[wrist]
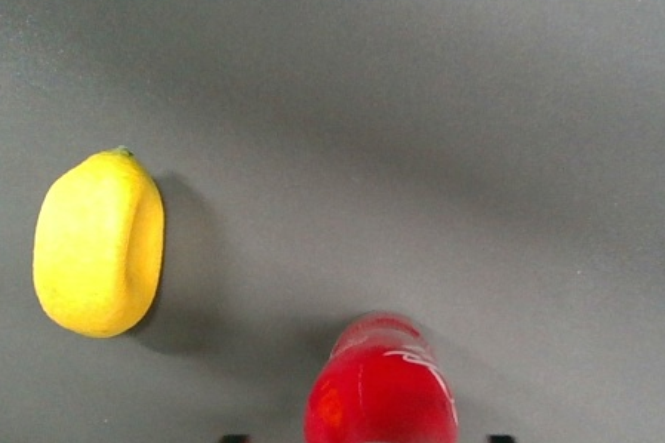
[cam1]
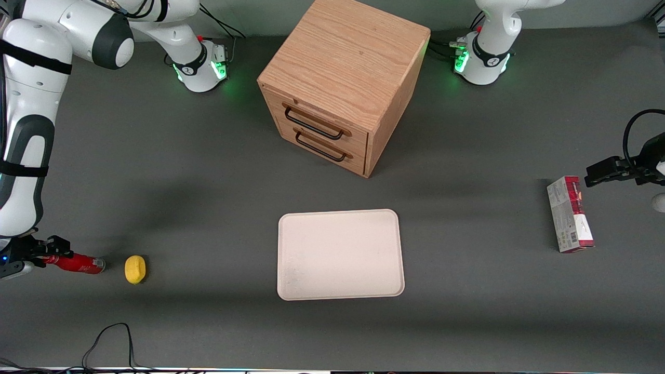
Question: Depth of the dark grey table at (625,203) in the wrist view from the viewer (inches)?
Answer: 11.6 in

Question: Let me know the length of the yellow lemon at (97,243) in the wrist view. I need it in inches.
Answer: 3.1 in

